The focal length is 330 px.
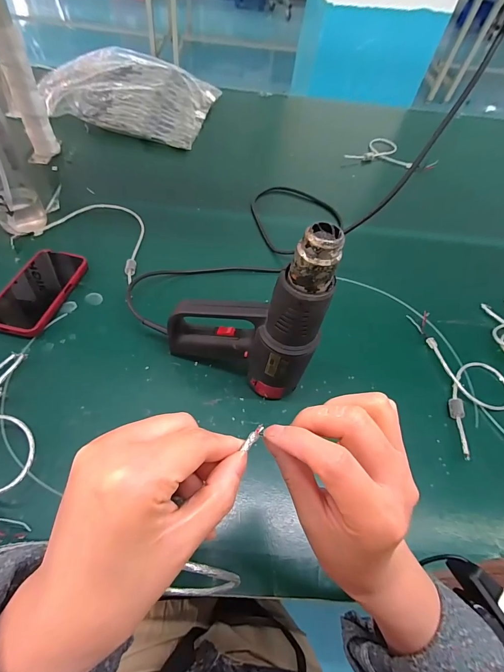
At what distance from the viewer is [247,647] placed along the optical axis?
1.208 ft

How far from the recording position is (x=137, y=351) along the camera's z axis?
44.1 centimetres

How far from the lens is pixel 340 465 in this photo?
14.9 centimetres

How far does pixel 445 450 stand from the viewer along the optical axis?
0.42 meters

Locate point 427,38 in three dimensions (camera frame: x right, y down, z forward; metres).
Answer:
(0.689, -1.172, 1.475)

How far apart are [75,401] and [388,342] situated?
1.635 feet

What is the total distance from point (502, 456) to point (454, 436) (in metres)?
0.06

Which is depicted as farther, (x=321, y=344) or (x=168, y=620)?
(x=321, y=344)

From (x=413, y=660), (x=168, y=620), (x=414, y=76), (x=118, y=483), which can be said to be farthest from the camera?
(x=414, y=76)

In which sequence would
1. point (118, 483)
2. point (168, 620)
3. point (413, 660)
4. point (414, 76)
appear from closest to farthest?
point (118, 483) → point (413, 660) → point (168, 620) → point (414, 76)

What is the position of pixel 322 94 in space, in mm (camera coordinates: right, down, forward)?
(318, -1113, 1662)

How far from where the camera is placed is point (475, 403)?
1.524ft

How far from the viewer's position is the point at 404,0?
1371mm

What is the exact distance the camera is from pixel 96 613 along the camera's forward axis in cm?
10.9

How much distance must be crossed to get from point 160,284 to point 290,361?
0.890 ft

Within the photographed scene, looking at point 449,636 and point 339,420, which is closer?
point 339,420

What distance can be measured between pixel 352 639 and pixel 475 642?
0.09 metres

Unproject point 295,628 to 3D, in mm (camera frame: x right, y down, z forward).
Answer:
(66, 451, 465)

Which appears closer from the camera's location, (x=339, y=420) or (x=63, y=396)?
(x=339, y=420)

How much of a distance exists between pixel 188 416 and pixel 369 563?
11.9cm

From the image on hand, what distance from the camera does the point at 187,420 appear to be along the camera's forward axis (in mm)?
162

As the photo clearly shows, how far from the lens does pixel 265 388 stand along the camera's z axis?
0.41m

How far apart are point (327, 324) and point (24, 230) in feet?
1.89
